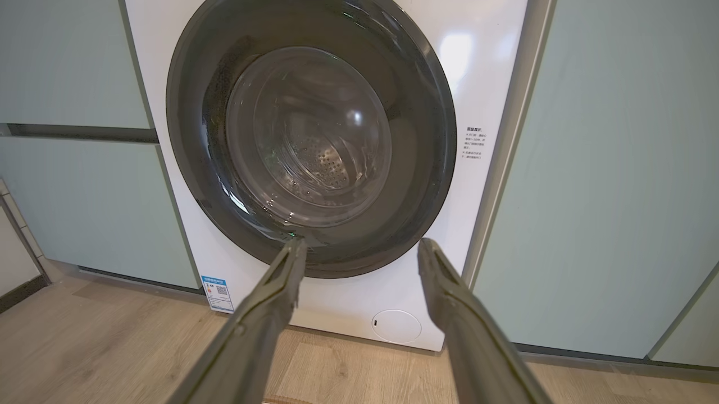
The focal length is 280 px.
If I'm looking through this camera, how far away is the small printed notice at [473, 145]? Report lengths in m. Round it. 0.44
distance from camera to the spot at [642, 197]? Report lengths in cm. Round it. 44
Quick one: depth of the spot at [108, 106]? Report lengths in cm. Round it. 53
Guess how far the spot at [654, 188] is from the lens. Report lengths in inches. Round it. 17
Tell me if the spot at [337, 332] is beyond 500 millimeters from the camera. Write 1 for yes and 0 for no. 1
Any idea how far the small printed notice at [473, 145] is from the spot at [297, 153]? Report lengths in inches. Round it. 12
